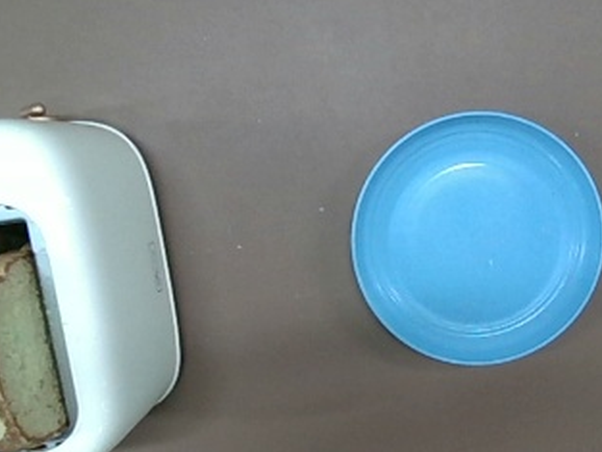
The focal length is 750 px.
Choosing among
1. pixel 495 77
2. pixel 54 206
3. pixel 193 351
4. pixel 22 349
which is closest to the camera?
pixel 22 349

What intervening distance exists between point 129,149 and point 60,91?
0.080m

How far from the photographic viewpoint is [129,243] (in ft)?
1.734

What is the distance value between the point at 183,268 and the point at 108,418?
0.169m

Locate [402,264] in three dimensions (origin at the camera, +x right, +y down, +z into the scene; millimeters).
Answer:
(82, 31, 592)

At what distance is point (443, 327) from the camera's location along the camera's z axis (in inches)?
23.27

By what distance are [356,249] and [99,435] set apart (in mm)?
229

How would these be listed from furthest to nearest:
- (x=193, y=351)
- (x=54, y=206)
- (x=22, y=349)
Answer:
(x=193, y=351)
(x=54, y=206)
(x=22, y=349)

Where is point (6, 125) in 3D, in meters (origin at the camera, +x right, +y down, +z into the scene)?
(-0.172, -0.059, 0.463)

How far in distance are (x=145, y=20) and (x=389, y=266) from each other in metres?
0.271

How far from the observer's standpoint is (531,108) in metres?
0.580

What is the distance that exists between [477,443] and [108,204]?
1.151ft

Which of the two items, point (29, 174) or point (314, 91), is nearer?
point (29, 174)

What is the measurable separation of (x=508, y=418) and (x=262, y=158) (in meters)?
0.295

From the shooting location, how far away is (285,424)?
0.621 meters

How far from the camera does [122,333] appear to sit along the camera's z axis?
0.492 m

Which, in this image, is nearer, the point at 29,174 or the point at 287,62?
the point at 29,174

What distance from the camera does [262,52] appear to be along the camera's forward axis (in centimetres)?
59.6

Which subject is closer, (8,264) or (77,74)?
(8,264)

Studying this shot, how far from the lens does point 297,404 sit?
61.9 cm

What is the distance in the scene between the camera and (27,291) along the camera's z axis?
0.451 m

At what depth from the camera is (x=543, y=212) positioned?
1.896 feet

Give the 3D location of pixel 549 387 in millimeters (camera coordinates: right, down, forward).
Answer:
(206, 135, 598)
